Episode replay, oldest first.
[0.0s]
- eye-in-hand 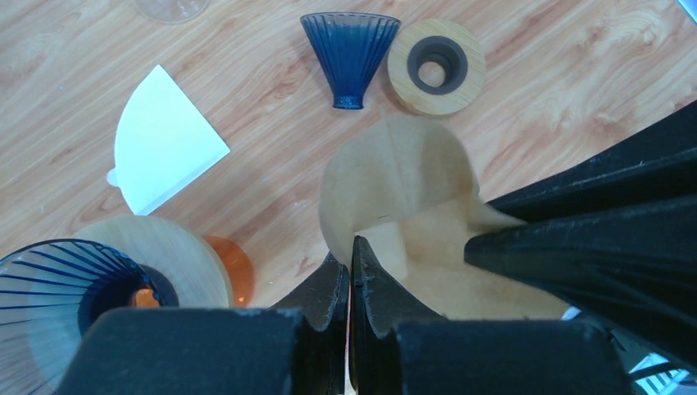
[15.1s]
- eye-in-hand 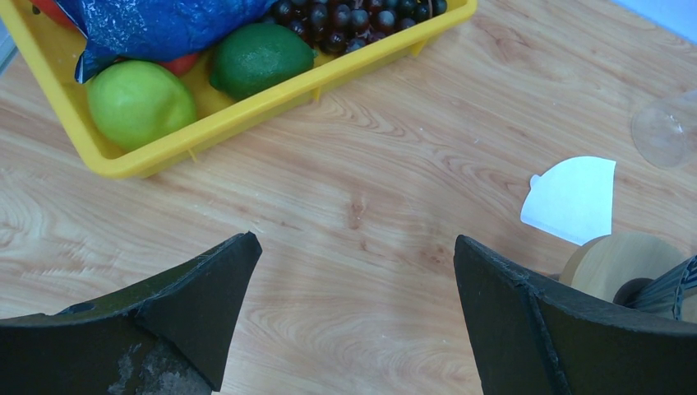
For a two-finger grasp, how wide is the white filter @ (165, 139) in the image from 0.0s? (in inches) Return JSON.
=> {"estimate_in": 4.5}
